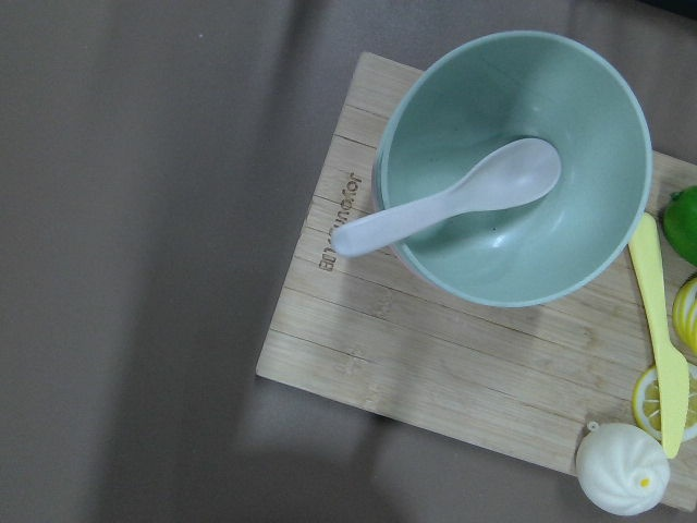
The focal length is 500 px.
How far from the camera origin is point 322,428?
357 mm

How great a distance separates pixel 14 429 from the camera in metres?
0.349

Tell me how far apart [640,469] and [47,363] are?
40.4 cm

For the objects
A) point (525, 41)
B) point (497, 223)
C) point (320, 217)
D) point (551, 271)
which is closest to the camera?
point (525, 41)

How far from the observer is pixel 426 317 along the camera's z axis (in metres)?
0.352

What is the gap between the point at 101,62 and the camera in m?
0.357

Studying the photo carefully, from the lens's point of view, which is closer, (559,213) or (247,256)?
(559,213)

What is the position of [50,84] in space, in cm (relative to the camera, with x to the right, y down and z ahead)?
(-21.2, -12.4, 35.6)

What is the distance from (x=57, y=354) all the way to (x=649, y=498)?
1.332ft

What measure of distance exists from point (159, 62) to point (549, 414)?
1.221 ft

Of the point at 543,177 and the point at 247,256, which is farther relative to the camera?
the point at 247,256

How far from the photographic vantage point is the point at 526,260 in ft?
0.955

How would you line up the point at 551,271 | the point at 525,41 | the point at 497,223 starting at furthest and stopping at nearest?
the point at 497,223 → the point at 551,271 → the point at 525,41

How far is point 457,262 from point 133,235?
0.225 m

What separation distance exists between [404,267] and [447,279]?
85mm

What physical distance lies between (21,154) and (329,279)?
23.5cm

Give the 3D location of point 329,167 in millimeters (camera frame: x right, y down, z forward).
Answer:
(-14, -64, 351)

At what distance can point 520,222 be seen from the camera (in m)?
0.300

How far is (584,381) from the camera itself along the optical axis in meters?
0.355

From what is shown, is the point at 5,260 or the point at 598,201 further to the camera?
the point at 5,260

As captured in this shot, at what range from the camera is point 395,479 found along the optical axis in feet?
1.174

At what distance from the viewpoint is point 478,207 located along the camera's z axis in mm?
277

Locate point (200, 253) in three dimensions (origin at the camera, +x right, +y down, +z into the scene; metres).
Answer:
(-0.105, -0.005, 0.357)
